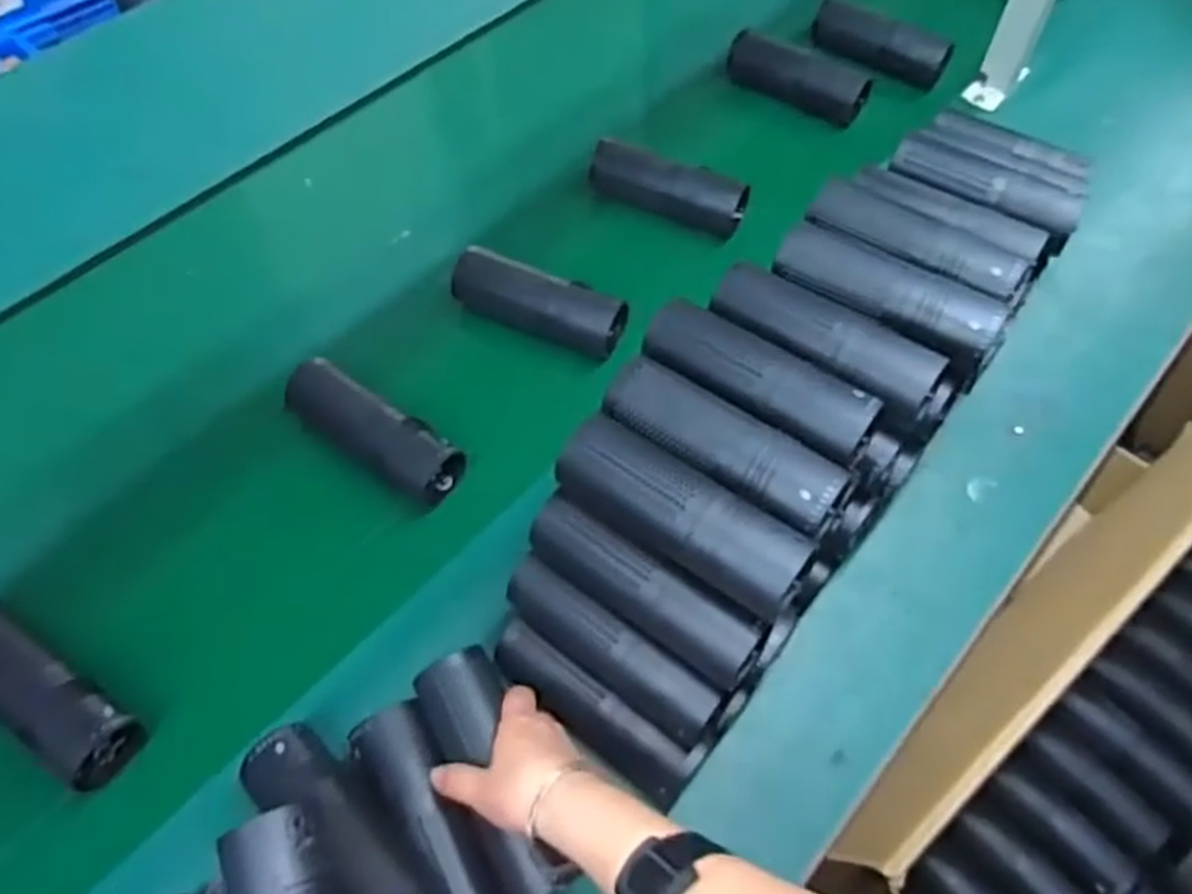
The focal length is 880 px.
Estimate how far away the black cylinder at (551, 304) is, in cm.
81.1
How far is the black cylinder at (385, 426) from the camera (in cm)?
74.4
